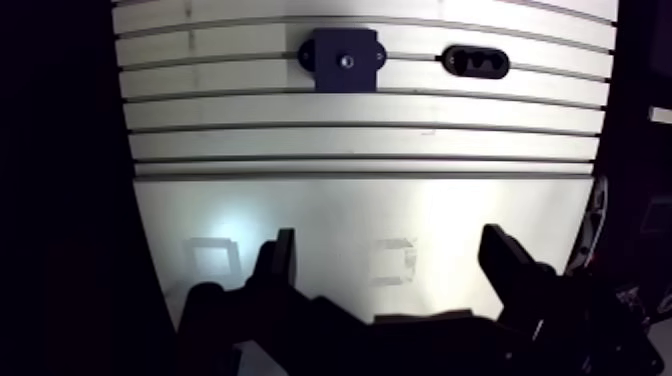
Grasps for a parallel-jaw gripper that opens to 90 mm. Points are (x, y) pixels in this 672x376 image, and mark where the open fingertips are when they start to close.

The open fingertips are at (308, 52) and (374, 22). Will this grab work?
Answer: Yes

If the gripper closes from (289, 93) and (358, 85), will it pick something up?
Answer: No

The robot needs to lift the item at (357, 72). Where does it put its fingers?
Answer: [[309, 59], [381, 60]]

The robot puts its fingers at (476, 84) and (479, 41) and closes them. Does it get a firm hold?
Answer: Yes

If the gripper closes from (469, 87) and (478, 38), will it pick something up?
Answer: Yes

